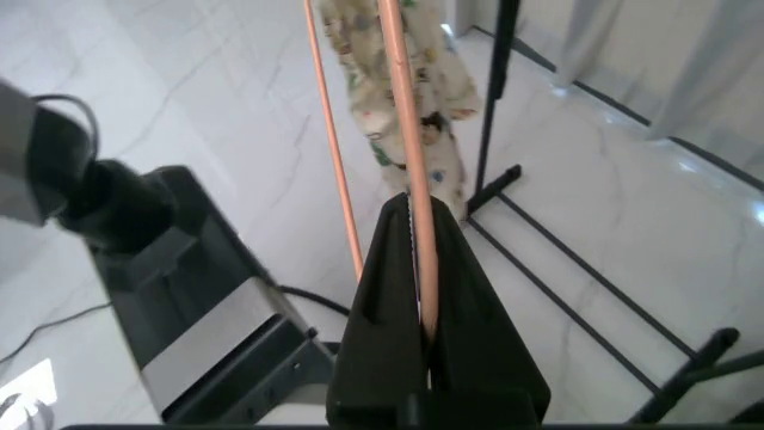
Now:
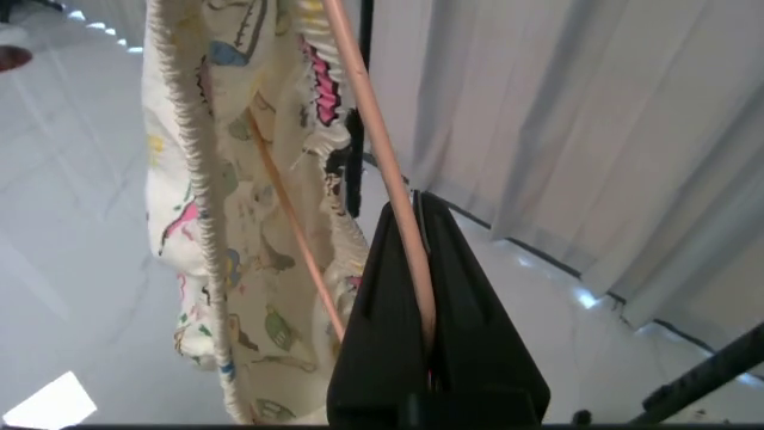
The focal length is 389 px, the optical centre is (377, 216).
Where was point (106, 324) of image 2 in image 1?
[270, 191]
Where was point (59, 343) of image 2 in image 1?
[238, 203]
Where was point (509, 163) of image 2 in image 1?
[693, 42]
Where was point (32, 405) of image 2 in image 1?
hidden
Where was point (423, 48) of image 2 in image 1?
out of view
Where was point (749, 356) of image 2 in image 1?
out of view
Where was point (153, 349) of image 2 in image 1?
[306, 215]
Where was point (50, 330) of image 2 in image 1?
[231, 192]
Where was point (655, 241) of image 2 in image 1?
out of view
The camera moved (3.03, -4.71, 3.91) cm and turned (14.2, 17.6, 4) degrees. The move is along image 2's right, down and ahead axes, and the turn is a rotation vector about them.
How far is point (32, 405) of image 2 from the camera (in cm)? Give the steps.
Same point in image 1: hidden, so can't triangulate
Depth ~ 100.1 cm
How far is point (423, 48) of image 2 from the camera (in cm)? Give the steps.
Same point in image 1: out of view, so can't triangulate
Depth ~ 132.2 cm
